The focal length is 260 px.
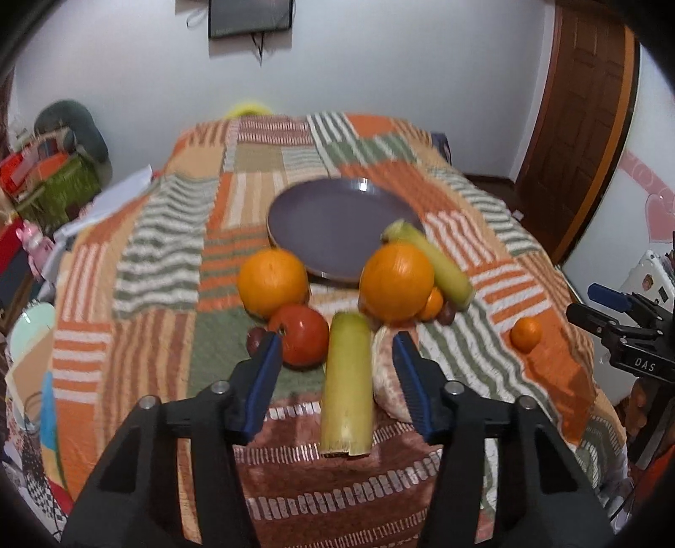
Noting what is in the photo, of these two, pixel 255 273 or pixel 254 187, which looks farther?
pixel 254 187

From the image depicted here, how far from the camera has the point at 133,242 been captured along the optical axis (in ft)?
0.829

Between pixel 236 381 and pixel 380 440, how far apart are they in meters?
0.126

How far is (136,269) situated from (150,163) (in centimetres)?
134.7

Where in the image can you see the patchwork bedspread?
[160,236]

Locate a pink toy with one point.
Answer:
[31, 244]

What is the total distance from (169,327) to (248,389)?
0.575 feet

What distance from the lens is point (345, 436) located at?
129 mm

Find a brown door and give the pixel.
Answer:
(578,122)

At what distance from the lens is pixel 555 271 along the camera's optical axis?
33.6 cm

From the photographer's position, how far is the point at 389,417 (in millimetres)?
167

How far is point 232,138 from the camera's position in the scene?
0.487m

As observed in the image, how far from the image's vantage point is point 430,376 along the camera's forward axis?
8.2 centimetres

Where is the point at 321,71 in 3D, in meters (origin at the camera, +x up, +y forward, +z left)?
(1.033, 1.044, 0.091)

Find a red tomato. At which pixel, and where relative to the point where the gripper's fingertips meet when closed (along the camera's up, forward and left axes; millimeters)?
[301, 333], offset (-9, 51, 26)

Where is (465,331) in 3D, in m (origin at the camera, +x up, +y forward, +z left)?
(-0.059, 0.230, -0.125)

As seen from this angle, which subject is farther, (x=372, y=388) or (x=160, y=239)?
(x=160, y=239)

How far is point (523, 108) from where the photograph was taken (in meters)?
1.353

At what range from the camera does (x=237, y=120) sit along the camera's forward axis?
541mm

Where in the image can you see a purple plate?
[333,221]

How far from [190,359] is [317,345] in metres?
0.108

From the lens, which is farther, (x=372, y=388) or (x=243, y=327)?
(x=243, y=327)
